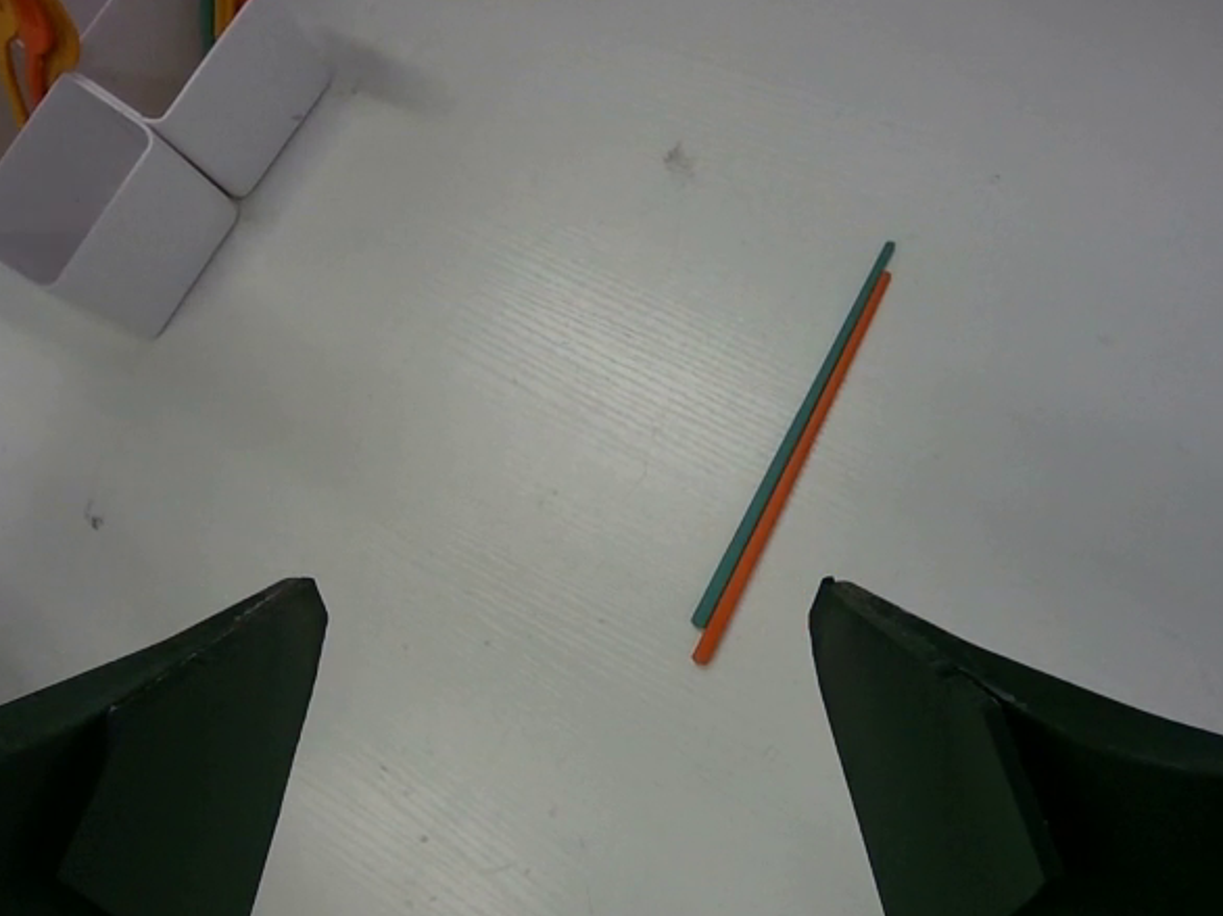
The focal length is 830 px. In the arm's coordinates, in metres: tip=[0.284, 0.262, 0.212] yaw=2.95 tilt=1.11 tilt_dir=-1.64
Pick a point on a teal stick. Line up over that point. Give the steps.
Teal stick: pixel (708, 601)
Spot straight below the gripper: (689, 647)
Error right in the picture ≈ 0.009 m
Error up in the picture ≈ 0.018 m
Picture right, in the arm's axes = (cos(yaw), sin(yaw)) = (cos(2.95), sin(2.95)) = (-0.982, 0.190)
Picture up, in the arm's axes = (-sin(yaw), cos(yaw)) = (-0.190, -0.982)
Move = error right · picture right + error up · picture up = 0.009 · (-0.982, 0.190) + 0.018 · (-0.190, -0.982) = (-0.012, -0.016) m
Goal = tip + move = (0.284, 0.262) + (-0.012, -0.016) = (0.272, 0.246) m
Distance to move = √((-0.012)² + (-0.016)²) = 0.02000 m
Already lined up (within 0.02 m)? 0.02000 ≥ 0.02, so no
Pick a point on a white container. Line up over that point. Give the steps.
White container: pixel (92, 209)
Spot straight below the gripper: (689, 647)
Error right in the picture ≈ -0.297 m
Error up in the picture ≈ 0.225 m
Picture right, in the arm's axes = (cos(yaw), sin(yaw)) = (cos(2.95), sin(2.95)) = (-0.982, 0.190)
Picture up, in the arm's axes = (-sin(yaw), cos(yaw)) = (-0.190, -0.982)
Move = error right · picture right + error up · picture up = -0.297 · (-0.982, 0.190) + 0.225 · (-0.190, -0.982) = (0.249, -0.277) m
Goal = tip + move = (0.284, 0.262) + (0.249, -0.277) = (0.533, -0.015) m
Distance to move = √(0.249² + (-0.277)²) = 0.372 m
Already lined up (within 0.02 m)? 0.372 ≥ 0.02, so no
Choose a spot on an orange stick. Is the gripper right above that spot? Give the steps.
Orange stick: pixel (783, 491)
Spot straight below the gripper: (689, 647)
Error right in the picture ≈ 0.042 m
Error up in the picture ≈ 0.064 m
Picture right, in the arm's axes = (cos(yaw), sin(yaw)) = (cos(2.95), sin(2.95)) = (-0.982, 0.190)
Picture up, in the arm's axes = (-sin(yaw), cos(yaw)) = (-0.190, -0.982)
Move = error right · picture right + error up · picture up = 0.042 · (-0.982, 0.190) + 0.064 · (-0.190, -0.982) = (-0.053, -0.055) m
Goal = tip + move = (0.284, 0.262) + (-0.053, -0.055) = (0.231, 0.207) m
Distance to move = √((-0.053)² + (-0.055)²) = 0.076 m
Lined up (within 0.02 m)? 0.076 ≥ 0.02, so no
